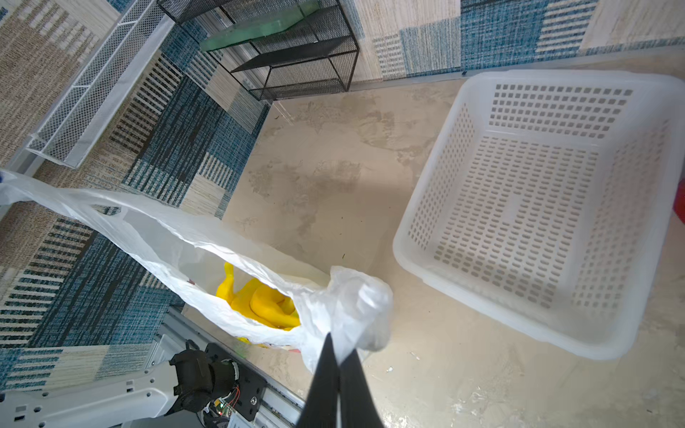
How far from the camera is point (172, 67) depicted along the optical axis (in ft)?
2.113

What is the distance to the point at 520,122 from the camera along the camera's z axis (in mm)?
448

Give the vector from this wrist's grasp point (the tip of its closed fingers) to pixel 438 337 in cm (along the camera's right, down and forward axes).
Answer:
(16.7, 14.7, 31.0)

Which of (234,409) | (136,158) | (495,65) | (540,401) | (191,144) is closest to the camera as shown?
(540,401)

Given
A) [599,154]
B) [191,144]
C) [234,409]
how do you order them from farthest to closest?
[191,144]
[234,409]
[599,154]

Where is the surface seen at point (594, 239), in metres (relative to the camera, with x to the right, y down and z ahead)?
(0.383, 0.039, 0.358)

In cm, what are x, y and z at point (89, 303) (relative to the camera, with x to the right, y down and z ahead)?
(-59.3, 20.3, 57.0)

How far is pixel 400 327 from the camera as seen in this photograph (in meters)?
0.434

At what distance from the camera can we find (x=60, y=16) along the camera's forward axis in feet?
1.544

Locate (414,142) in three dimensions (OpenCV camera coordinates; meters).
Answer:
(0.175, -0.151, 0.559)

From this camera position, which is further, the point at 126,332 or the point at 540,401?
the point at 126,332

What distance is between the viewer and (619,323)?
10.04 inches

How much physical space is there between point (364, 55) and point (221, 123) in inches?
19.14

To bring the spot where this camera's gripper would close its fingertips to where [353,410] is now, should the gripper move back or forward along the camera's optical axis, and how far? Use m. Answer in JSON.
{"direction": "back", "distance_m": 0.035}

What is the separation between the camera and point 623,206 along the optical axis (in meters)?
0.359

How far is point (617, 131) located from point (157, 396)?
0.826 m

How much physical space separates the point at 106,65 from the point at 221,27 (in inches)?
12.81

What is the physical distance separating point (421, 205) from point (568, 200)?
23.7 cm

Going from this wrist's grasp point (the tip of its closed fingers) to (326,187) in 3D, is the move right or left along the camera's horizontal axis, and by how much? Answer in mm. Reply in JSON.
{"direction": "left", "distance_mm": 31}

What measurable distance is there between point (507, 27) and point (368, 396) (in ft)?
2.196

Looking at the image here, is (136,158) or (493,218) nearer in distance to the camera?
(493,218)

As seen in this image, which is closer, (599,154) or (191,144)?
(599,154)

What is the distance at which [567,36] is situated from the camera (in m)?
0.467

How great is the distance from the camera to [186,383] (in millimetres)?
418

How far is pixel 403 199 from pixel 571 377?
35.3 cm

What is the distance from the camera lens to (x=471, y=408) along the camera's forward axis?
14.05 inches

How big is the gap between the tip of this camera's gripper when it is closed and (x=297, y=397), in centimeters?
47.8
